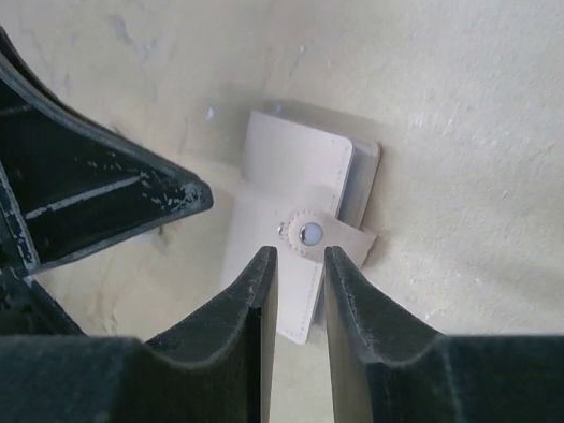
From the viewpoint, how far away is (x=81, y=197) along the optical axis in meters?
0.199

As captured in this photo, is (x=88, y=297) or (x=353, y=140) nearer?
(x=353, y=140)

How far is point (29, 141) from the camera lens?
187mm

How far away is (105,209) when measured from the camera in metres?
0.205

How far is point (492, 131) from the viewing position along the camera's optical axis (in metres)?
0.185

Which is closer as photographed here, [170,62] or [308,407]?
[308,407]

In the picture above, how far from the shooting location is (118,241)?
0.205 meters

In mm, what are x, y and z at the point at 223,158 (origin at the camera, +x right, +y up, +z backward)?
(-35, 33, -289)

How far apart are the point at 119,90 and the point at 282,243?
0.208 metres

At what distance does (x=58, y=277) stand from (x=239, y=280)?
0.391m

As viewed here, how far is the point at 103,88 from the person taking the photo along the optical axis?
0.377 m

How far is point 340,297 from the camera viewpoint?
100 millimetres

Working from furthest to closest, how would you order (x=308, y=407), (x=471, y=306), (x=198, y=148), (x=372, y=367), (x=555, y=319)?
(x=198, y=148) > (x=308, y=407) > (x=471, y=306) > (x=555, y=319) > (x=372, y=367)

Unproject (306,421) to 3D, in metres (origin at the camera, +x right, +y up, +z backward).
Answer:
(0.014, -0.117, -0.259)

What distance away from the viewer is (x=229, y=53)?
28.2 centimetres

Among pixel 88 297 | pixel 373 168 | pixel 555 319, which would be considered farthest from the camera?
pixel 88 297

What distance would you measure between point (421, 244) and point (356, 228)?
0.104ft

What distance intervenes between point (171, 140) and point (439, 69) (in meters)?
0.191

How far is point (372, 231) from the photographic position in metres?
0.221

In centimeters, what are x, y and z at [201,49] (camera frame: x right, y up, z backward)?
(-5.1, 10.3, -29.8)

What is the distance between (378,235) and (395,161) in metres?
0.036

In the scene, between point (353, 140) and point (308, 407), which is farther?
point (308, 407)

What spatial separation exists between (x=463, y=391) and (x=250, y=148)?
0.218 metres
